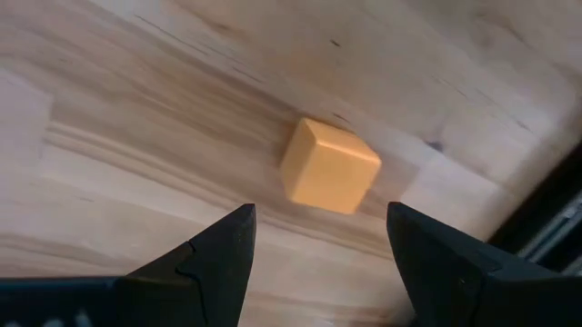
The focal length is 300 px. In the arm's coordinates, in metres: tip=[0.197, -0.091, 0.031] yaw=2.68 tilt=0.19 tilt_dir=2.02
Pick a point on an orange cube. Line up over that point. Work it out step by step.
Orange cube: at (329, 165)
Where the gripper would land: (316, 193)
Offset right in the picture ≈ 0.005 m
Offset up in the picture ≈ 0.013 m
Picture right, in the arm's axes = (cos(yaw), sin(yaw)) = (cos(2.68), sin(2.68)) = (-0.895, 0.445)
Picture up, in the arm's axes = (-sin(yaw), cos(yaw)) = (-0.445, -0.895)
Move = offset right * picture right + offset up * picture up = 0.005 * (-0.895, 0.445) + 0.013 * (-0.445, -0.895) = (-0.010, -0.009) m
New position = tip + move = (0.197, -0.091) + (-0.010, -0.009) = (0.187, -0.100) m
Distance to move = sqrt((-0.010)^2 + (-0.009)^2) = 0.013 m
Already lined up (within 0.02 m)? 0.013 < 0.02, so yes
